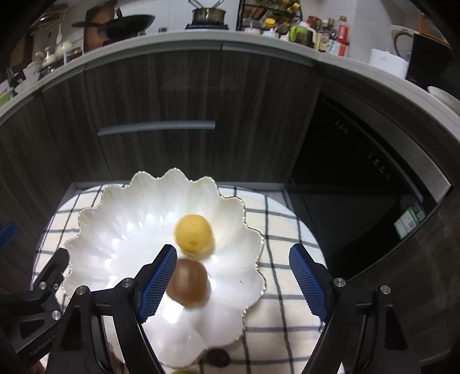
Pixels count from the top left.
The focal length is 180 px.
What's the camera's distance to the white scalloped bowl? In inches, please. Tell me briefly.

10in.

Width across the yellow lemon at <194, 233>, please. In inches, please. Tell me briefly.

Around 2in, I'd say.

Find the depth of the yellow lemon at <194, 233>. In inches, please. Tell me briefly.

9in from the camera.

